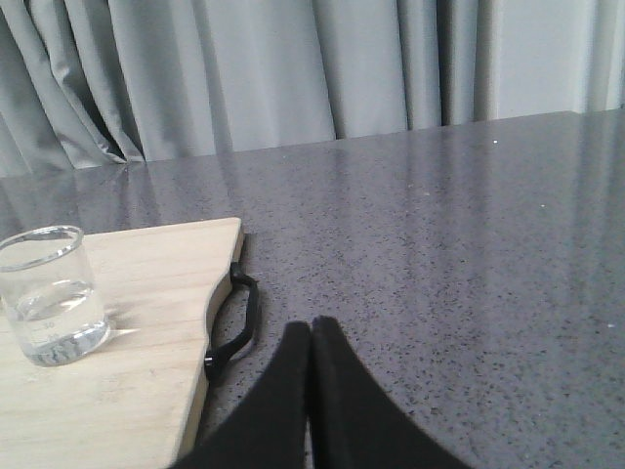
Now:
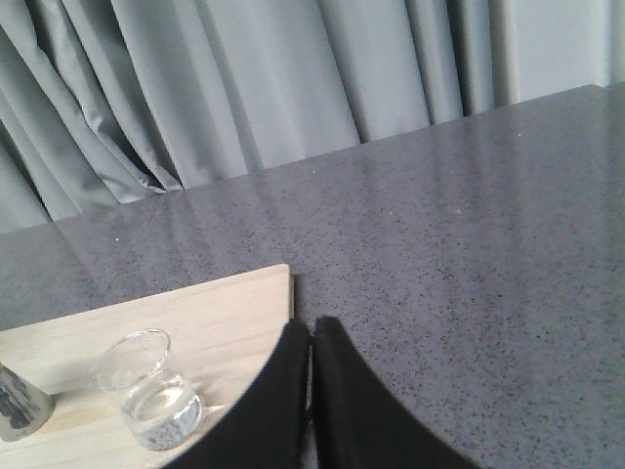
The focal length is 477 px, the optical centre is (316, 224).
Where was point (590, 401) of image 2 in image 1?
[552, 353]
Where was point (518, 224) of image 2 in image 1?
[486, 206]
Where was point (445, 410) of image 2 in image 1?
[390, 354]
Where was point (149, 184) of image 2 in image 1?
[109, 150]
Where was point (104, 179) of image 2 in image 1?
[62, 139]
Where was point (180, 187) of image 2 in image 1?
[141, 158]
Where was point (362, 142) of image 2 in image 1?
[338, 138]
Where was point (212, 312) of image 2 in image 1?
[146, 251]
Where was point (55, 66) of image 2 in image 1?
[28, 8]
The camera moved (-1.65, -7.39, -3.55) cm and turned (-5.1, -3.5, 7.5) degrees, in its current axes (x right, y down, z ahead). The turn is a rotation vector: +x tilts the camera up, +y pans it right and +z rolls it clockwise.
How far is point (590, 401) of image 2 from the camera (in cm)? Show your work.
In image 1: (552, 353)
Lens distortion: small
Corrected for the turn = (552, 353) rotated by (5.1, 3.5, -7.5) degrees = (597, 278)
Parallax in y = 278 - 401 = -123 px
Pixels from centre = 278 - 224 = 54 px
Depth = (focal length * move down - pixels from centre * move ahead) / parallax = (477 * (-7.39) - 54 * (-3.55)) / (-123) = (-3525.03 - (-191.7)) / (-123) = -3333.33 / (-123) = 27.1 cm
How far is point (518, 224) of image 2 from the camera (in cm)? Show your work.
In image 1: (486, 206)
Lens distortion: small
Corrected for the turn = (486, 206) rotated by (5.1, 3.5, -7.5) degrees = (515, 138)
Parallax in y = 138 - 224 = -86 px
Pixels from centre = 138 - 224 = -86 px
Depth = (focal length * move down - pixels from centre * move ahead) / parallax = (477 * (-7.39) - (-86) * (-3.55)) / (-86) = (-3525.03 - 305.3) / (-86) = -3830.33 / (-86) = 44.5 cm
